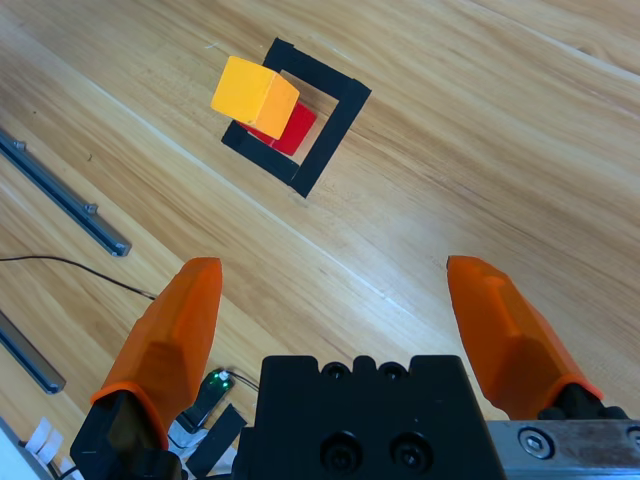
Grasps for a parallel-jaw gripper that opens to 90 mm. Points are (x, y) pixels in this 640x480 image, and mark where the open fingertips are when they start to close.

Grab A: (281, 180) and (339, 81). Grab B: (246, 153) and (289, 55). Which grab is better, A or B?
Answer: B

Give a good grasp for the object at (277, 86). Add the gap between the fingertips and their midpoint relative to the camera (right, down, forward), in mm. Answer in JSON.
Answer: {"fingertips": [[236, 133], [292, 70]], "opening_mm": 63, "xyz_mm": [-41, -108, 290]}

